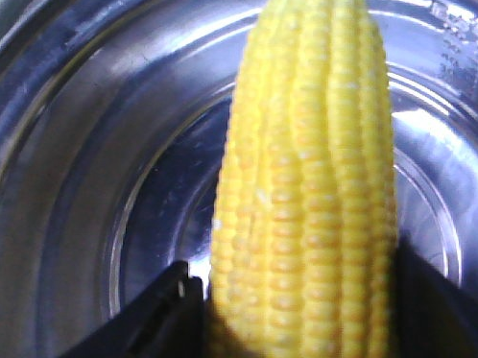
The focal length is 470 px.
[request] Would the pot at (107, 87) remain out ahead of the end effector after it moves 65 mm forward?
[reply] Yes
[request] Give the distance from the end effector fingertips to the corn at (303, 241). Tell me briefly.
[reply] About 26 mm from the corn.
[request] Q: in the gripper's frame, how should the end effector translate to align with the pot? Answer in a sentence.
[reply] Shift 75 mm to the left and 32 mm up.
